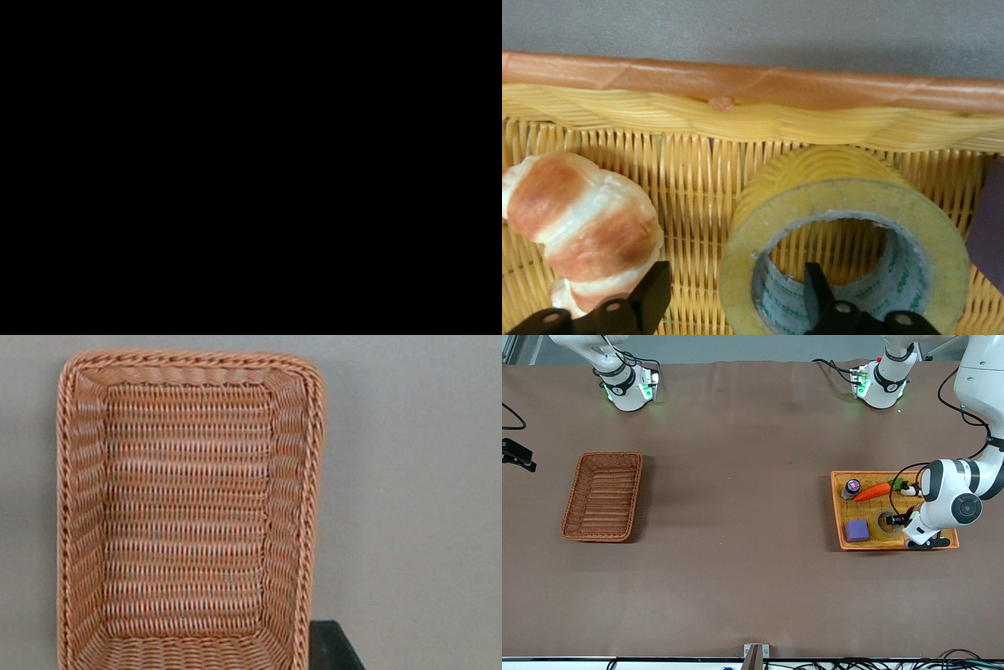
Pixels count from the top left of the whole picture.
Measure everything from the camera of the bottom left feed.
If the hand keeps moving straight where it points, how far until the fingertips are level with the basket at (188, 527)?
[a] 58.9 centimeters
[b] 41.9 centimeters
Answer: b
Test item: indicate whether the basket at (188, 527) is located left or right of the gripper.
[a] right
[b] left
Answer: a
